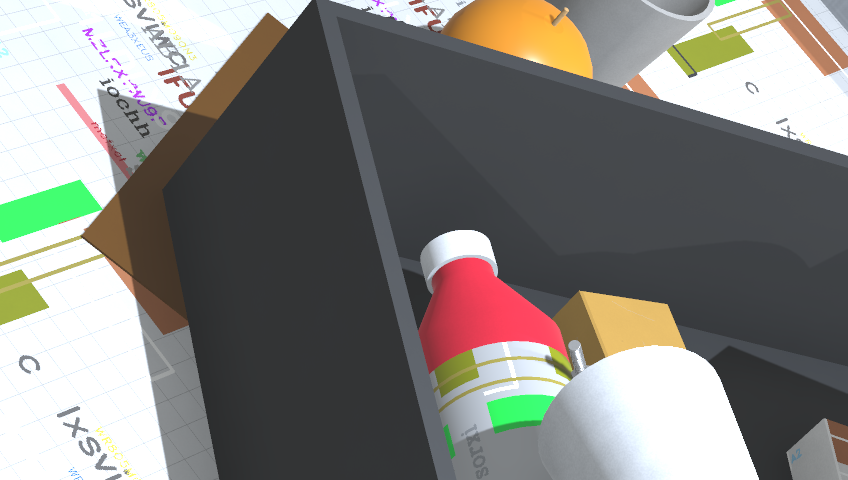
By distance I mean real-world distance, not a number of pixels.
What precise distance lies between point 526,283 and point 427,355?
13.3 centimetres

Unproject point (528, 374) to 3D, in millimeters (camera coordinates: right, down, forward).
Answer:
(40, 52, 1082)

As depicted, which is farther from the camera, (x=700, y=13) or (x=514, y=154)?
(x=700, y=13)

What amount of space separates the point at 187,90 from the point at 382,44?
135 mm

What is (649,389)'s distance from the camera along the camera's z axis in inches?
39.38

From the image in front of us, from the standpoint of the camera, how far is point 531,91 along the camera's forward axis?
1.123 metres

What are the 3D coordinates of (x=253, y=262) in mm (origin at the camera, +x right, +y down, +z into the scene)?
(-65, 9, 1062)

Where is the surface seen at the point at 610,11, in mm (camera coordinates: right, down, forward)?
(85, -105, 1282)

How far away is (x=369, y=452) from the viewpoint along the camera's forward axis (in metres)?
0.968

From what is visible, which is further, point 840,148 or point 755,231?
point 840,148

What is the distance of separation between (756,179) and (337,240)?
0.838 ft

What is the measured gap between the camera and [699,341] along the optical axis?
4.182 ft

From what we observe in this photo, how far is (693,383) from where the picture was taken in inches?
39.69

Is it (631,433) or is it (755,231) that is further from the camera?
(755,231)

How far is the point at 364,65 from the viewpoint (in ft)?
3.576

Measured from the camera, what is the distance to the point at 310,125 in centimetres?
104.8

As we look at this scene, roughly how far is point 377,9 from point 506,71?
0.674 ft

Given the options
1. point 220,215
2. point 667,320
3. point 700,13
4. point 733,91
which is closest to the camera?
point 220,215

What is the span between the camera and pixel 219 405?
1.061 meters

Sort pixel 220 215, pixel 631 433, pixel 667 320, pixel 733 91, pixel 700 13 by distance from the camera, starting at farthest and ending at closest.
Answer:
1. pixel 733 91
2. pixel 700 13
3. pixel 667 320
4. pixel 220 215
5. pixel 631 433

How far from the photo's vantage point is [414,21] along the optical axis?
131.5 centimetres

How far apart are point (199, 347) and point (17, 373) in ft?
0.276

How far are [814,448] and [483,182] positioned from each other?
0.204m
